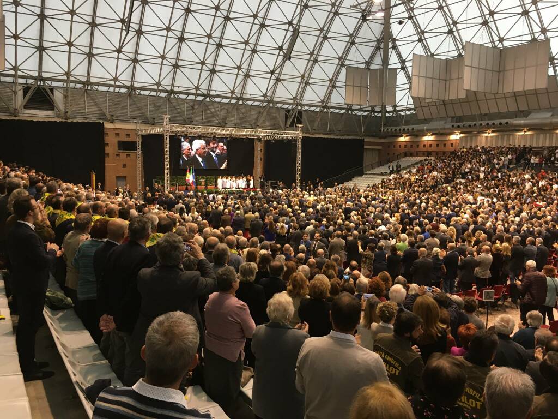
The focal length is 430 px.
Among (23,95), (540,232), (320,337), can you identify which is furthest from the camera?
(23,95)

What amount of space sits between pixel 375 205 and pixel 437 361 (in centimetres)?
1493

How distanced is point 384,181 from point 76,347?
27.9 metres

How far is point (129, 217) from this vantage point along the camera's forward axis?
611cm

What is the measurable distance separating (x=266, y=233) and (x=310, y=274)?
5.62 m

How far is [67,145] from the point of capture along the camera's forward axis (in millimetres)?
25328

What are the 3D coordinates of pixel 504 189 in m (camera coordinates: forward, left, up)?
(22.16, -11.53, 1.04)

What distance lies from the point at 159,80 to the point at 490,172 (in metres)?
21.1

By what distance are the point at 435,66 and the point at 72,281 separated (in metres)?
29.0

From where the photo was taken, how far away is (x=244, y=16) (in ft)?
86.4

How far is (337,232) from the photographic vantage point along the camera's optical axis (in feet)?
32.4

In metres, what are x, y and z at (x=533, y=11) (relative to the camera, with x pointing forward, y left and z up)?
(25.53, -14.95, 11.62)

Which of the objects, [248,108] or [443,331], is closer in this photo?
[443,331]

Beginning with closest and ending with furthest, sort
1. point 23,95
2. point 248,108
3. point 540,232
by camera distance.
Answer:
1. point 540,232
2. point 23,95
3. point 248,108

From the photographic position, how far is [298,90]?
103ft

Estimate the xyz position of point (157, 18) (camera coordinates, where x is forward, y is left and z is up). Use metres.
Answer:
(24.41, 6.82, 10.71)

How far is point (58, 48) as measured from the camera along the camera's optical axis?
76.1 feet

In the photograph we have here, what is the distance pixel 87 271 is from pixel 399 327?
2.87m

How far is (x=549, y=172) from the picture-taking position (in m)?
24.7

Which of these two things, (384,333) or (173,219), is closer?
(384,333)

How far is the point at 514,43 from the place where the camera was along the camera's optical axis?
1085 inches

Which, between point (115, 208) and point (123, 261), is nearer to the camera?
point (123, 261)

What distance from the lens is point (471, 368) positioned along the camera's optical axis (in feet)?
9.87
